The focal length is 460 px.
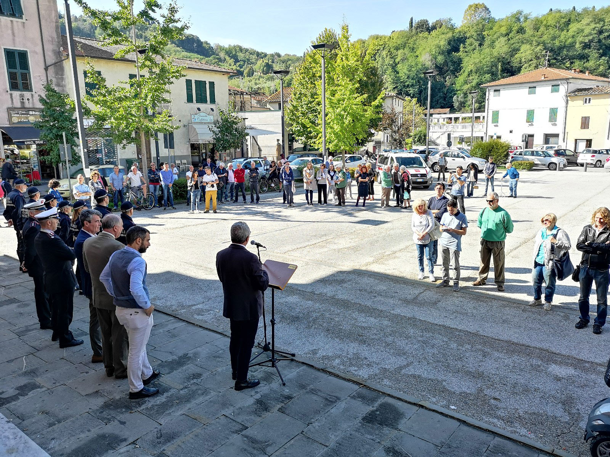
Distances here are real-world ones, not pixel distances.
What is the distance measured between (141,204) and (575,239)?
1513 centimetres

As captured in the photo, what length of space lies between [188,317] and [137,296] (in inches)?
117

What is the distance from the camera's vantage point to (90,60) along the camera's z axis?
26.7 m

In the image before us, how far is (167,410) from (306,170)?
46.8ft

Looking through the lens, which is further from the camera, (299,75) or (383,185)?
(299,75)

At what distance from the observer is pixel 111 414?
187 inches

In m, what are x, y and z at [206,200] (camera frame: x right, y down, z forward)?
(-3.78, -1.09, 17.59)

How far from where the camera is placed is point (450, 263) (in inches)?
404

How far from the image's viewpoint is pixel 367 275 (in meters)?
9.57

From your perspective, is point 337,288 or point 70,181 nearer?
point 337,288

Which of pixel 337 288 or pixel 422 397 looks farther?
pixel 337 288

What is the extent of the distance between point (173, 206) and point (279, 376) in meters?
14.5

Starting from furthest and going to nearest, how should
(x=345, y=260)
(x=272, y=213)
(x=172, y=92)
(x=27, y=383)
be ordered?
1. (x=172, y=92)
2. (x=272, y=213)
3. (x=345, y=260)
4. (x=27, y=383)

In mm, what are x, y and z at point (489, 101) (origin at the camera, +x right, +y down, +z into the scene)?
(24426, -16899, 60562)

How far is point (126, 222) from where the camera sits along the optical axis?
24.0 ft

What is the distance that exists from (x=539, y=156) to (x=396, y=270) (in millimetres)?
31923

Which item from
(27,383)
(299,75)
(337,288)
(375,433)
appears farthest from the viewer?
(299,75)

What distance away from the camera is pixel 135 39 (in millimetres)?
19844

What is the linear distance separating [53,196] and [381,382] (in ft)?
23.3

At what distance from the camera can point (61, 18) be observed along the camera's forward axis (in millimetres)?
32781

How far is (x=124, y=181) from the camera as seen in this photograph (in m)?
17.8

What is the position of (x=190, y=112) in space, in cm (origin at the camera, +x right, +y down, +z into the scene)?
(-926, -941, 3694)

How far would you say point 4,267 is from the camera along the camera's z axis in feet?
34.8
